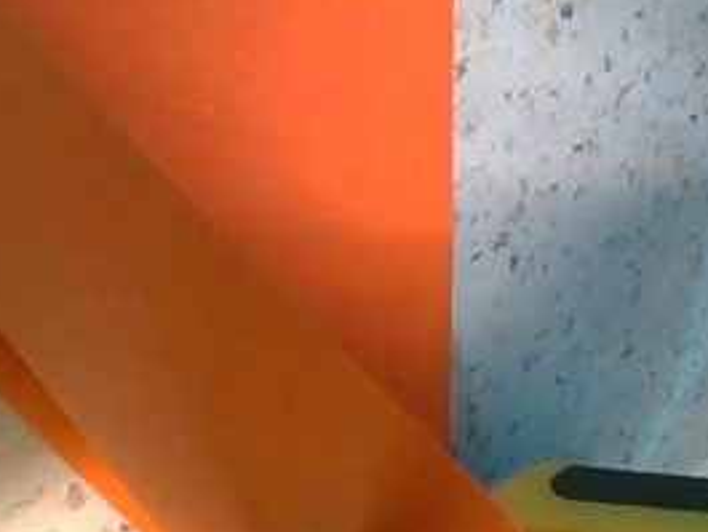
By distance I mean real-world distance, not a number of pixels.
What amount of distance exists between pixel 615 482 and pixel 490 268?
33 millimetres

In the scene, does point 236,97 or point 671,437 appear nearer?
point 236,97

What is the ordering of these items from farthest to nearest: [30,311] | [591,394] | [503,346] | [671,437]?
[671,437] > [591,394] > [503,346] > [30,311]

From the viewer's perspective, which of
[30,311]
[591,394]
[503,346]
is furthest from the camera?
[591,394]

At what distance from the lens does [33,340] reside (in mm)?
88

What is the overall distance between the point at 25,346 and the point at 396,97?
5.0 centimetres

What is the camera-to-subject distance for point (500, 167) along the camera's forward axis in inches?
5.46

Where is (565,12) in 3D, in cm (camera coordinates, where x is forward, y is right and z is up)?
(13.6, 2.7, 3.3)

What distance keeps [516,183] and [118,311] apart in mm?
73

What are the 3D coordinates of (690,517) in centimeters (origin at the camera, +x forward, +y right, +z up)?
(14.0, 4.4, -3.3)

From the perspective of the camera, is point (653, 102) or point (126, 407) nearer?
point (126, 407)

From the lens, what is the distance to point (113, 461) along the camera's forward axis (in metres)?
0.099

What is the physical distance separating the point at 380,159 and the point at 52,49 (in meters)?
0.044

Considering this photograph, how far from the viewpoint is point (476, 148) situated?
133 millimetres

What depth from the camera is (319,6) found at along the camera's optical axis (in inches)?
4.02

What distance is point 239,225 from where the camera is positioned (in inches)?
4.15

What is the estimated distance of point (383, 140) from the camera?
0.117 metres

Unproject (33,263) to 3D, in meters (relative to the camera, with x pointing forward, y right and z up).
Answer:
(0.082, -0.026, 0.000)

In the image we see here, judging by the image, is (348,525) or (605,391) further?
(605,391)

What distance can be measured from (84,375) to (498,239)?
7.1 centimetres

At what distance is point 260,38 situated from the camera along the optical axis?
0.323 ft

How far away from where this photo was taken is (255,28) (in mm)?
97
